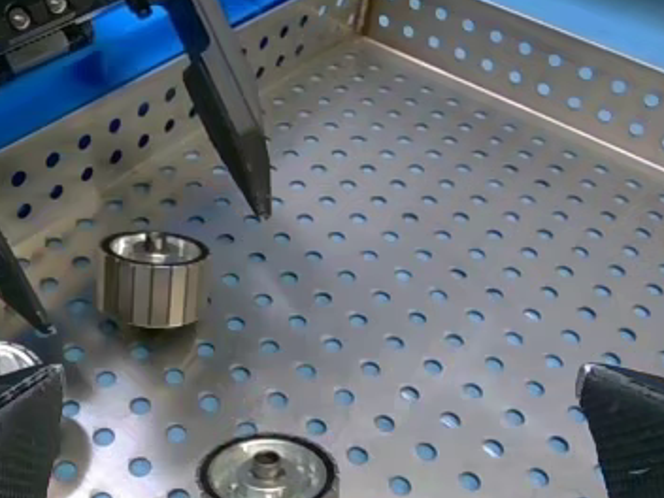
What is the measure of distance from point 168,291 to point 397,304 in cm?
8.9

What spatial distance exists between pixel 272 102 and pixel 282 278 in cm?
11.4

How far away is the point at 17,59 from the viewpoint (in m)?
0.209

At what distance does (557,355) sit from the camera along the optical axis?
267mm

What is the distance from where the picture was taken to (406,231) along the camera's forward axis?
302 millimetres

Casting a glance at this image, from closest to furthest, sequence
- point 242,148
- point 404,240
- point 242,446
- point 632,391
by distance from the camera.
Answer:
1. point 632,391
2. point 242,446
3. point 242,148
4. point 404,240

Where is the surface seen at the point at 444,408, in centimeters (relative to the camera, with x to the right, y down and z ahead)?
(3.6, 5.2, 24.1)

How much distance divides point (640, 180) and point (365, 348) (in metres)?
0.174

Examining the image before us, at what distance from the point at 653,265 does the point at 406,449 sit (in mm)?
146

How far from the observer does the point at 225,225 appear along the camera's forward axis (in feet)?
0.937

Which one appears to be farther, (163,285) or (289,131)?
(289,131)

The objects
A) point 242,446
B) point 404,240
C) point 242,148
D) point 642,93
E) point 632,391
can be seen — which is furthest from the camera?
point 642,93

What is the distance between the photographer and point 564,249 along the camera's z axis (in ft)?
1.020

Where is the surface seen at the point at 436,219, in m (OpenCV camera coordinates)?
(0.042, -0.011, 0.310)

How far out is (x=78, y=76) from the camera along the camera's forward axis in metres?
0.255

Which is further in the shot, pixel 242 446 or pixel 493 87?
pixel 493 87

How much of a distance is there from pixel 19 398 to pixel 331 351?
0.566 ft

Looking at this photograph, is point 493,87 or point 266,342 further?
point 493,87

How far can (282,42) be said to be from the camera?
35.2 centimetres

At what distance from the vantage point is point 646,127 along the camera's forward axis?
14.20 inches

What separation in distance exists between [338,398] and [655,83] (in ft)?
0.699

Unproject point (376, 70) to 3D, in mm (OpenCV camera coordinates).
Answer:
(22, -90, 392)

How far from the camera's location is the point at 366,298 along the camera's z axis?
27.1 centimetres
